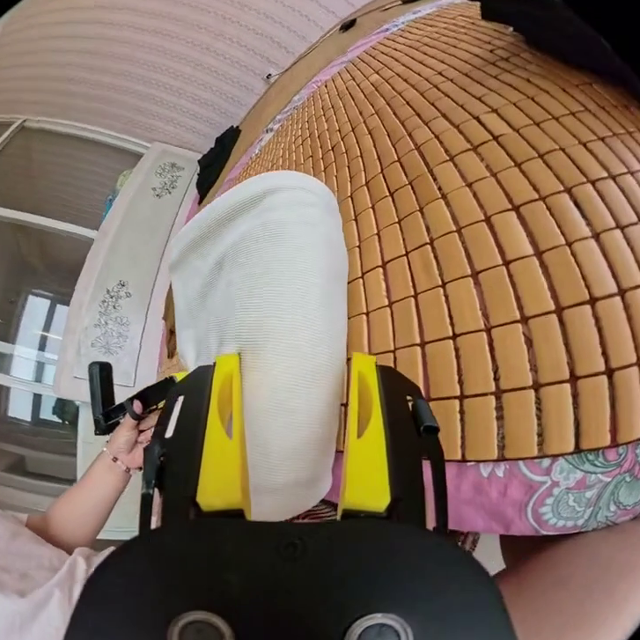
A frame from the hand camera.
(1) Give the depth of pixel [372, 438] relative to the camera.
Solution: About 7.3 centimetres
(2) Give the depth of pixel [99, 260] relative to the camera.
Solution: About 104.1 centimetres
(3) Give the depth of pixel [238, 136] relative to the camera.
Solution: About 124.3 centimetres
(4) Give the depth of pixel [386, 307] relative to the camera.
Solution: About 21.0 centimetres
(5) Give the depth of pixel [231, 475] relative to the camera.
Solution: About 5.7 centimetres
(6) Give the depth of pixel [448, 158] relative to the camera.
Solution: About 19.7 centimetres
